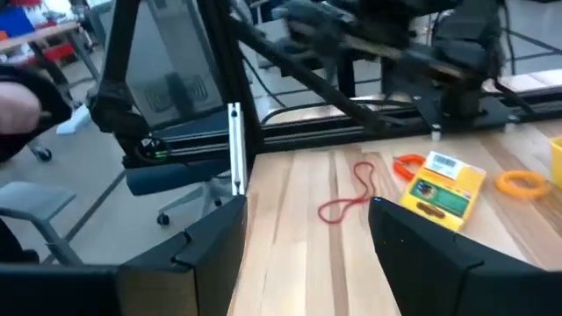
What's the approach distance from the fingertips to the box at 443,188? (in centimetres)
22 cm.
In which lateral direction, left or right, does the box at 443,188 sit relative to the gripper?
Right.
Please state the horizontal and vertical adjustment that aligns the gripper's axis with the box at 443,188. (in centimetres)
Right 19 cm, then down 10 cm.
